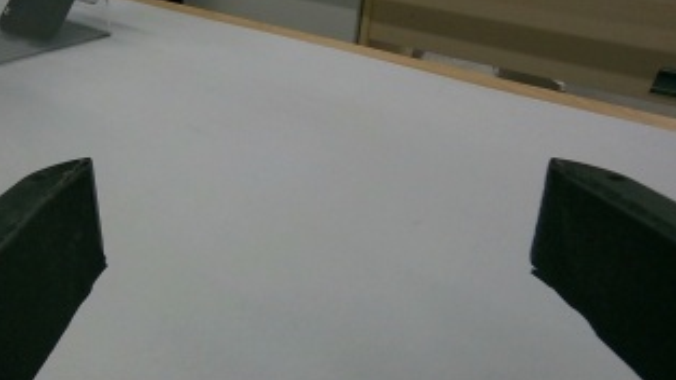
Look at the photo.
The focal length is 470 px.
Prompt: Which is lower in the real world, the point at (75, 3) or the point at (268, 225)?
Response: The point at (268, 225).

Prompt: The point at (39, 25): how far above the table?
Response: ~25 mm.

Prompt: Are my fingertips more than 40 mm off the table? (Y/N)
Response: Y.

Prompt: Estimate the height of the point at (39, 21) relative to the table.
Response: ~28 mm.

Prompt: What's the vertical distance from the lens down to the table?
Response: ~148 mm.

